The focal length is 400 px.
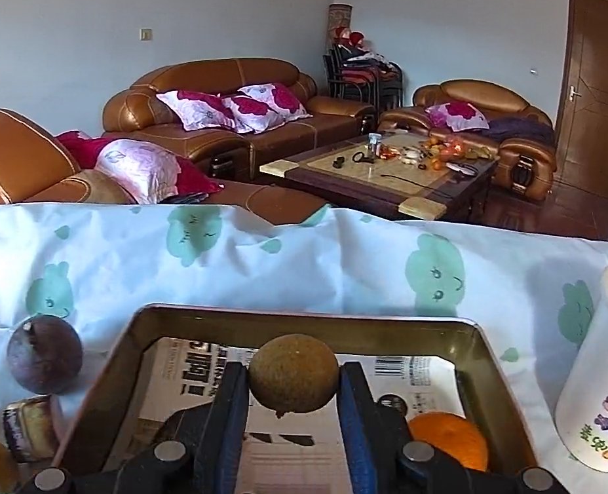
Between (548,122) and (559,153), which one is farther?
(559,153)

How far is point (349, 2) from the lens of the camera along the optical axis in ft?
12.96

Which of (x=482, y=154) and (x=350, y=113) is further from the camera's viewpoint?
(x=350, y=113)

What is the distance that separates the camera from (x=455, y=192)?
1544 mm

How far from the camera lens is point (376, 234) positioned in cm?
27.9

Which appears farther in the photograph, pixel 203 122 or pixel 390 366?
pixel 203 122

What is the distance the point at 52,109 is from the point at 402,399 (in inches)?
101.67

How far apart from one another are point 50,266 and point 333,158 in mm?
1654

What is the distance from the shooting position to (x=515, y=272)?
0.853 feet

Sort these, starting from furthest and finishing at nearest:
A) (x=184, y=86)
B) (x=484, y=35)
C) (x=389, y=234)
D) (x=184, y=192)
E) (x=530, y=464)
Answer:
(x=484, y=35)
(x=184, y=86)
(x=184, y=192)
(x=389, y=234)
(x=530, y=464)

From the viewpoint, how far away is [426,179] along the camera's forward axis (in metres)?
1.64

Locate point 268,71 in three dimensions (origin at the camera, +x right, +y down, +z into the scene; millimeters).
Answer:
(-287, -1502, 3196)

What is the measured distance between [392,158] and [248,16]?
2.23 m

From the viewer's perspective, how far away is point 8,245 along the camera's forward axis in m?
0.27

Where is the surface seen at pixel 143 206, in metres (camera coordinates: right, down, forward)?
(-0.123, -0.032, 0.292)

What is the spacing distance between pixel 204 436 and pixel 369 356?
0.559ft

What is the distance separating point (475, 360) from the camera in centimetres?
21.4

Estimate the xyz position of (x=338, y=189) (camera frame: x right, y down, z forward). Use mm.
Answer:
(129, -215, 1501)

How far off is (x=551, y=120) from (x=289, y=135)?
9.090 feet

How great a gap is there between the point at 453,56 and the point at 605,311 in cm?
426.2

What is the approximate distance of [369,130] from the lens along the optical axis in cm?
346.4

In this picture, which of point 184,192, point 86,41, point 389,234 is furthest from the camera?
point 86,41

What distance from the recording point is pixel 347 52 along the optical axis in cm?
373.7
